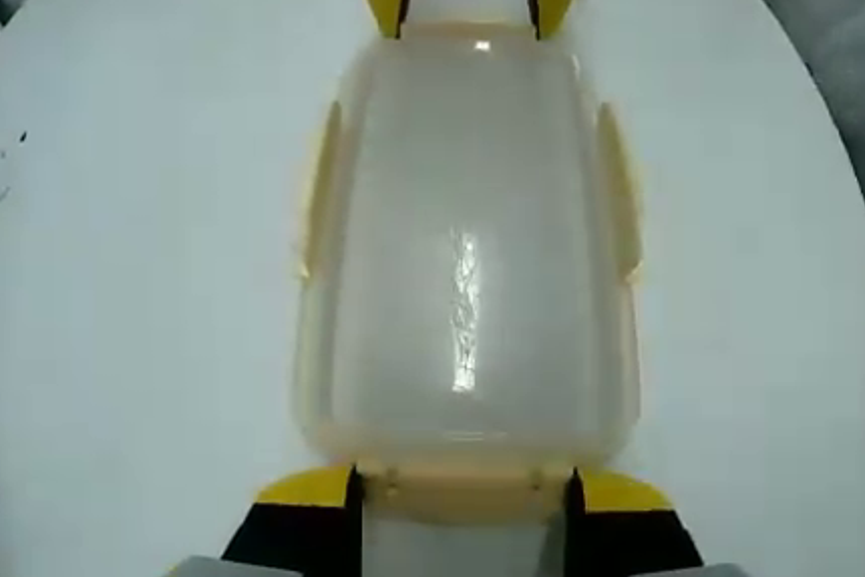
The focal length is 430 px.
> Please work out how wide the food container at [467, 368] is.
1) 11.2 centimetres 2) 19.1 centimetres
1) 11.2 centimetres
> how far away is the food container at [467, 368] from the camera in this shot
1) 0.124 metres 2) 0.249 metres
1) 0.124 metres
